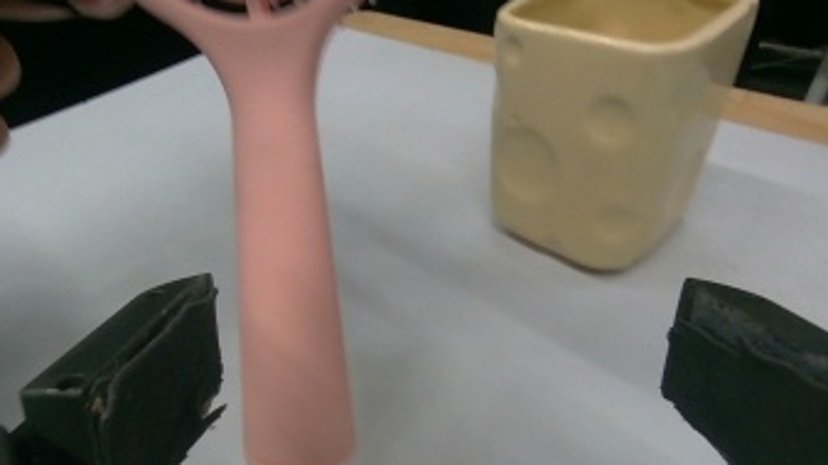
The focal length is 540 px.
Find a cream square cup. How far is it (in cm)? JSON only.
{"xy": [617, 47], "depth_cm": 18.6}
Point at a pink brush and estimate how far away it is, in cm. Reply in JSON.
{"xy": [256, 23], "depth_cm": 11.3}
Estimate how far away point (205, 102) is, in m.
0.448
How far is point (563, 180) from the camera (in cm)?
23.1
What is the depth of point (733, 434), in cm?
7.9
